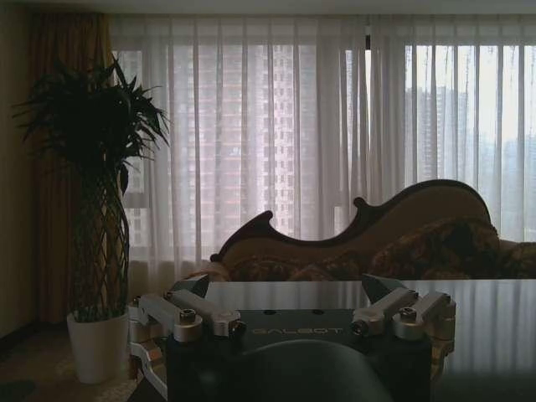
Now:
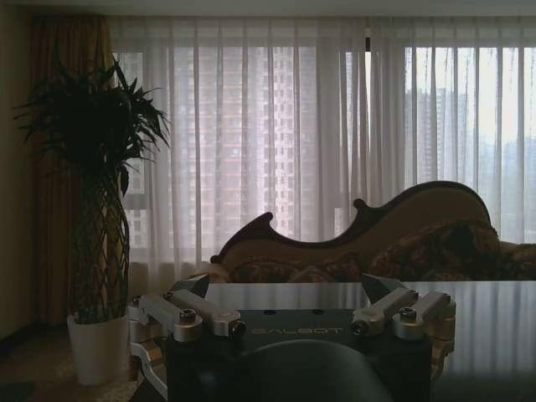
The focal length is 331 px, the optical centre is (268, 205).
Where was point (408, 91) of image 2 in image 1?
[408, 90]
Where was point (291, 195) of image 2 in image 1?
[291, 194]
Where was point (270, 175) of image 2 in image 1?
[269, 173]
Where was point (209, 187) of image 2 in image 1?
[209, 185]
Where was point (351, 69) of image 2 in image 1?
[351, 68]
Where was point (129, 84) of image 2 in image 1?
[128, 82]
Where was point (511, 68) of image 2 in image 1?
[511, 66]
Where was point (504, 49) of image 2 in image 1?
[505, 47]
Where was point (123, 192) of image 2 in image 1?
[123, 190]
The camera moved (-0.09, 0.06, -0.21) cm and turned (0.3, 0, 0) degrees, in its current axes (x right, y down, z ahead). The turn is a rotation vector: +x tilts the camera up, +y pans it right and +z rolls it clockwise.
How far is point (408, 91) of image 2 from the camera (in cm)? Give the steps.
In image 1: (408, 90)
Lens distortion: small
Without the rotation = (408, 90) rotated by (-0.3, 0, 0) degrees = (408, 92)
Parallax in y = 92 − 91 = 1 px, too small to triangulate
Depth ≈ 255.8 cm
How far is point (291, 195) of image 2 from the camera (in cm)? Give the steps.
In image 1: (291, 194)
Lens distortion: small
Without the rotation = (291, 194) rotated by (-0.3, 0, 0) degrees = (291, 196)
Parallax in y = 196 − 195 = 1 px, too small to triangulate
Depth ≈ 253.4 cm
